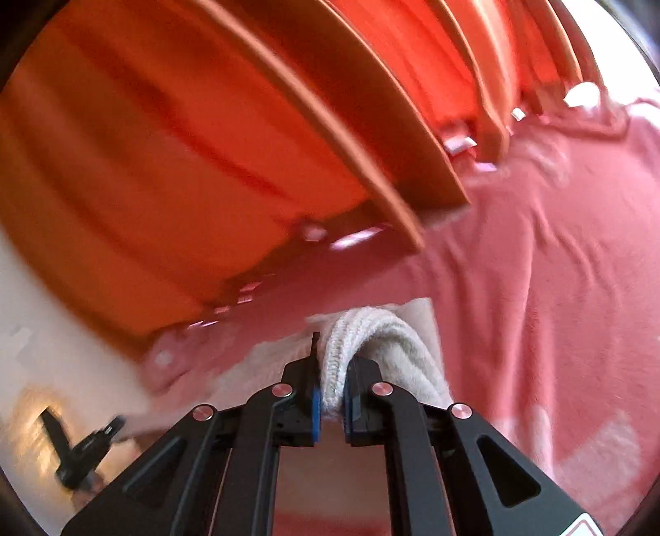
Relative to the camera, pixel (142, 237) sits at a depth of 0.463m.
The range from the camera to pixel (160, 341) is 0.633m.
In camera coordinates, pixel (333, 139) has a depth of 0.317m.
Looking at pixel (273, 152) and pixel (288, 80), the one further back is pixel (273, 152).
